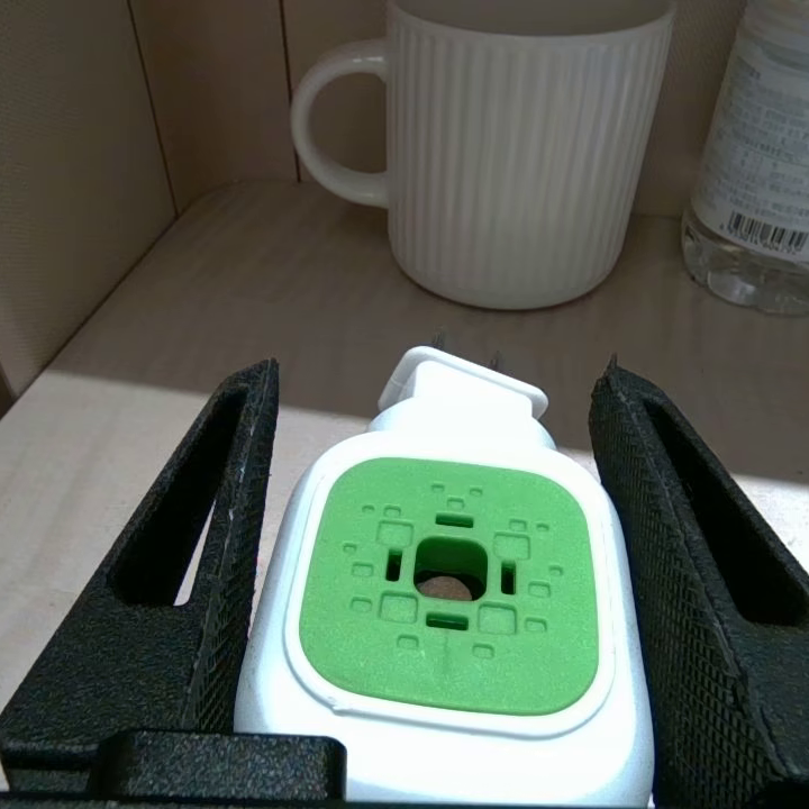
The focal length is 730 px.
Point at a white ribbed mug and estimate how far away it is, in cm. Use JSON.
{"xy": [505, 147], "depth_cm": 21.8}
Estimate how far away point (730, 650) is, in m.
0.071
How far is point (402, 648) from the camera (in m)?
0.082
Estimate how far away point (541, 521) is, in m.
0.090
